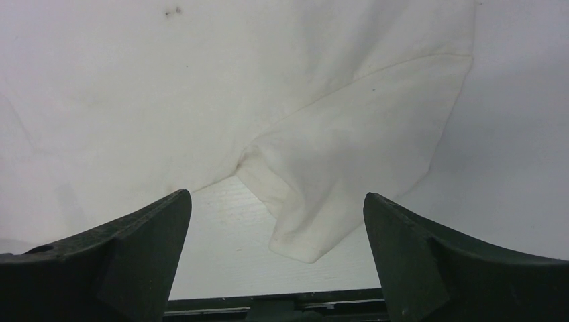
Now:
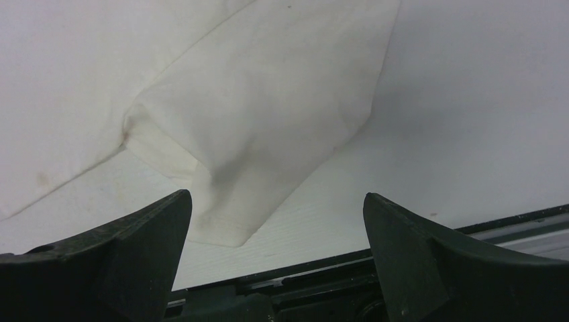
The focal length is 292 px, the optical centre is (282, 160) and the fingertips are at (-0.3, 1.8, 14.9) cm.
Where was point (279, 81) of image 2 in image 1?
[360, 139]
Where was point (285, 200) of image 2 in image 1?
[353, 231]
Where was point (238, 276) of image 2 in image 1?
[298, 292]
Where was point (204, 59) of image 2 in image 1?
[307, 119]
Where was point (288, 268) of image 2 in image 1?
[340, 293]
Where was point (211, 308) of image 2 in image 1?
[270, 317]
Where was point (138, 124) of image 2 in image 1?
[249, 158]
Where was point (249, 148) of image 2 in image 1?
[332, 186]
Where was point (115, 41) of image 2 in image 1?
[245, 101]
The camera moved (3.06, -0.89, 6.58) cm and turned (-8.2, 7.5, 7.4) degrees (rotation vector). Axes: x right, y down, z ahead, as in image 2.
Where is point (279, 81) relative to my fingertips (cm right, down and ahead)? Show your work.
Same point in image 1: (360, 139)
Lens distortion: small
Corrected for the turn = (360, 139) rotated by (8.2, -7.5, -7.4) degrees = (316, 90)
Shift in x = 316 - 279 = 37 px
Pixels from centre = 316 - 282 = 34 px
Depth = (focal length · move right - pixels from centre · move ahead) / shift = (292 · 3.06 - 34 · 6.58) / 37 = (893.52 - 223.72) / 37 = 669.8 / 37 = 18.1 cm
Right of the camera = (x - centre x) · depth / focal length = (279 - 282) · 18.1 / 292 = -0.2 cm
Down from the camera = (y - centre y) · depth / focal length = (81 - 160) · 18.1 / 292 = -4.9 cm
From the fingertips = (right, down, depth) - fingertips = (-0.2, -4.9, 18.1) - (-0.3, 1.8, 14.9) = (0.1, -6.7, 3.2) cm
Would closing now pinch that exact spot? no
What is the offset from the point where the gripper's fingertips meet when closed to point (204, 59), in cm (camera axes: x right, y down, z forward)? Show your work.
Same point in image 1: (307, 119)
Lens distortion: small
Corrected for the turn = (307, 119) rotated by (8.2, -7.5, -7.4) degrees = (261, 75)
Shift in x = 261 - 204 = 57 px
Pixels from centre = 261 - 282 = -21 px
Depth = (focal length · move right - pixels from centre · move ahead) / shift = (292 · 3.06 - (-21) · 6.58) / 57 = (893.52 - (-138.18)) / 57 = 1031.7 / 57 = 18.1 cm
Right of the camera = (x - centre x) · depth / focal length = (204 - 282) · 18.1 / 292 = -4.8 cm
Down from the camera = (y - centre y) · depth / focal length = (59 - 160) · 18.1 / 292 = -6.3 cm
From the fingertips = (right, down, depth) - fingertips = (-4.8, -6.3, 18.1) - (-0.3, 1.8, 14.9) = (-4.5, -8.1, 3.2) cm
Would closing now pinch that exact spot? no
